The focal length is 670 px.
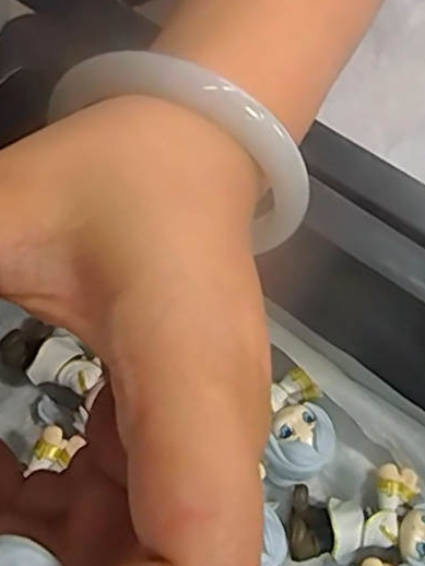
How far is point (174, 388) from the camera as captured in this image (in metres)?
0.10

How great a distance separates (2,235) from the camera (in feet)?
0.37

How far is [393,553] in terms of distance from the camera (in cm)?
23.1

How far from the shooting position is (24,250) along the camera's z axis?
11.4 cm

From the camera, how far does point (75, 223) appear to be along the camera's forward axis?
11.4 centimetres

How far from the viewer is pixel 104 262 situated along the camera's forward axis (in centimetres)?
11.0

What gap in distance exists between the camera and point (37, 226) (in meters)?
0.11

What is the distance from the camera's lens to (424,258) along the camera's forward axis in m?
0.20
